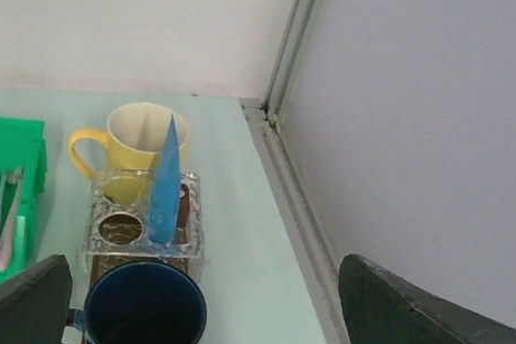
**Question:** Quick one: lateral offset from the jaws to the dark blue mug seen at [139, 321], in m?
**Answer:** 0.053 m to the left

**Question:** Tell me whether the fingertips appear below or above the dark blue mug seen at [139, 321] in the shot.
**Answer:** above

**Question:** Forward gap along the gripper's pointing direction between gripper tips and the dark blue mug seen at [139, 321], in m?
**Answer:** about 0.095 m

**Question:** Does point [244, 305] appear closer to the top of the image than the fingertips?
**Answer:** no

